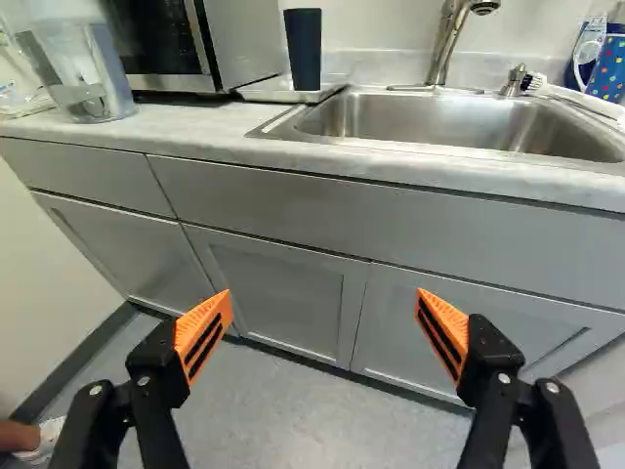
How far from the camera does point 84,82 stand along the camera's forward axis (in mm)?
452

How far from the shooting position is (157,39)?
50.8cm

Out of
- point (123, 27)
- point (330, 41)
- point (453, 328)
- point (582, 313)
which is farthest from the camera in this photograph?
point (330, 41)

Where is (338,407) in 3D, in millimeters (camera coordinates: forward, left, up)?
(786, -59, -557)

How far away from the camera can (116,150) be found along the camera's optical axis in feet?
1.628

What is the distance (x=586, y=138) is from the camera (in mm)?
405

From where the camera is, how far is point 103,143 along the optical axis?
1.621 ft

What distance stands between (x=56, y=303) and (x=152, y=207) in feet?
1.995

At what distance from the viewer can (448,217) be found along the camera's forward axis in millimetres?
351

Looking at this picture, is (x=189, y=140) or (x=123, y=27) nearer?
(x=189, y=140)

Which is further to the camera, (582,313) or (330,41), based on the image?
(330,41)

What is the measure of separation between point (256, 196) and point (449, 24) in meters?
0.585

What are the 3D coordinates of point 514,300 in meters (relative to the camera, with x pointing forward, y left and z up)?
(0.388, -0.326, -0.096)

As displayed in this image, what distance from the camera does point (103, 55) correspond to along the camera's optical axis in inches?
16.86

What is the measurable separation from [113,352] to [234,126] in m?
1.115

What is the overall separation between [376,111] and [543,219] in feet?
1.622

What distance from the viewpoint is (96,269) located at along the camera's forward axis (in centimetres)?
88.4

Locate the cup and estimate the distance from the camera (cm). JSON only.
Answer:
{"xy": [303, 48], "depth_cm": 50.0}
